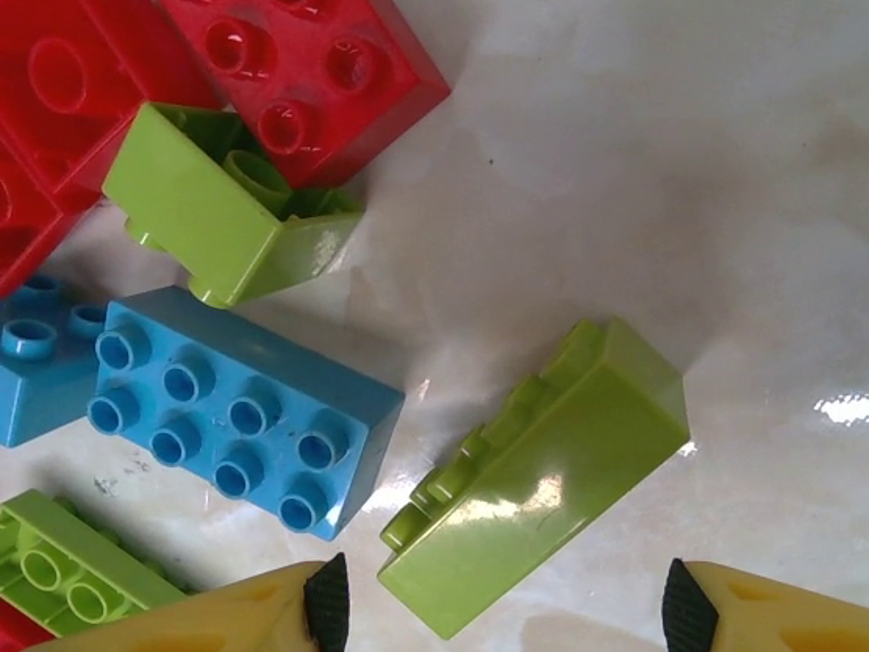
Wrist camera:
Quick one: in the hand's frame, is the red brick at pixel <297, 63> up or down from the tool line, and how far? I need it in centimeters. up by 7.2
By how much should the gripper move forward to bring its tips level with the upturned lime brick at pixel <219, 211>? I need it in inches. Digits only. 1.4
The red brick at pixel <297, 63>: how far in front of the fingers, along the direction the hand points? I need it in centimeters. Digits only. 4.8
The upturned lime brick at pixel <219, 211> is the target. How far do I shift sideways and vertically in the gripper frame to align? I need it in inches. left by 1.9 / up by 1.9
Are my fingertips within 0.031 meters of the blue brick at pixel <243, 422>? no
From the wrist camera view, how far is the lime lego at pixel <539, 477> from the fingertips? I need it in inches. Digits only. 0.8
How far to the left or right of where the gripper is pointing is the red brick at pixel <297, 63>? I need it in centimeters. left by 3.5
